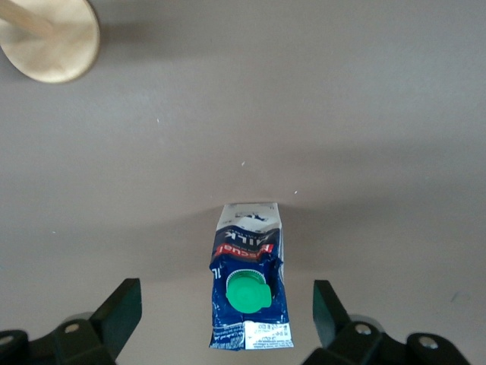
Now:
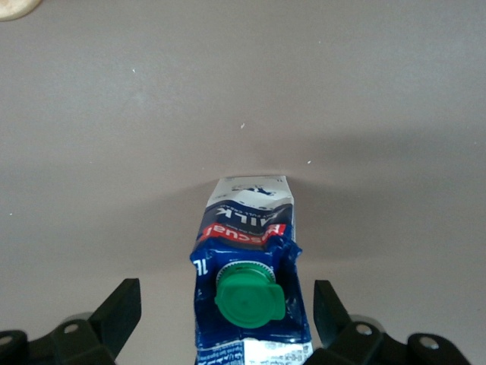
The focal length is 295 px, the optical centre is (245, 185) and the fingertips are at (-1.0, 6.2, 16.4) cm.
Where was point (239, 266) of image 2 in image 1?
[241, 273]
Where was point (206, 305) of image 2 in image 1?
[220, 298]
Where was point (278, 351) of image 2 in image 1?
[267, 330]
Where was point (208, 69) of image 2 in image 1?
[216, 120]
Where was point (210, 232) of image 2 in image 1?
[222, 250]
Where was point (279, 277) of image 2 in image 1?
[268, 280]
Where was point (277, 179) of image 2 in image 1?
[270, 207]
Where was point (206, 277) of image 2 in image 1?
[220, 280]
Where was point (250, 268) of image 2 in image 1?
[248, 274]
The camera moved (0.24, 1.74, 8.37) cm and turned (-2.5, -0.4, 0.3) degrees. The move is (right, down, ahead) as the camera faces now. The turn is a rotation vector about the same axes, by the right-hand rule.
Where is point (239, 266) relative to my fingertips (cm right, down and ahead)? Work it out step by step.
Match in image 1: (241, 273)
Lens distortion: small
Without the rotation = (241, 273) rotated by (2.5, 0.4, -0.3) degrees = (244, 259)
Disparity in y = 259 - 266 = -7 px, too small to triangulate
Depth by eye: about 15.0 cm
Right of the camera = (x - centre x) * depth / focal length = (239 - 245) * 15.0 / 295 = -0.3 cm
Down from the camera = (y - centre y) * depth / focal length = (266 - 185) * 15.0 / 295 = 4.1 cm
Offset = (right, down, depth) - fingertips = (-0.3, 4.1, 15.0) - (-1.0, 6.2, 16.4) = (0.7, -2.1, -1.4) cm
Is that point where the fingertips would close? no
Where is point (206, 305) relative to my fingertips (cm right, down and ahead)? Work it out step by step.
Match in image 1: (220, 298)
Lens distortion: small
Without the rotation = (220, 298) rotated by (2.5, 0.4, -0.3) degrees = (223, 284)
Disparity in y = 284 - 305 = -21 px
Pixels from centre = 284 - 185 = 99 px
Depth = (focal length * move down - pixels from centre * move ahead) / disparity = (295 * 1.74 - 99 * 8.37) / (-21) = (513.3 - 828.63) / (-21) = -315.33 / (-21) = 15.0 cm
Right of the camera = (x - centre x) * depth / focal length = (206 - 245) * 15.0 / 295 = -2.0 cm
Down from the camera = (y - centre y) * depth / focal length = (305 - 185) * 15.0 / 295 = 6.1 cm
Offset = (right, down, depth) - fingertips = (-2.0, 6.1, 15.0) - (-1.0, 6.2, 16.4) = (-1.0, -0.1, -1.4) cm
Is that point where the fingertips would close? yes
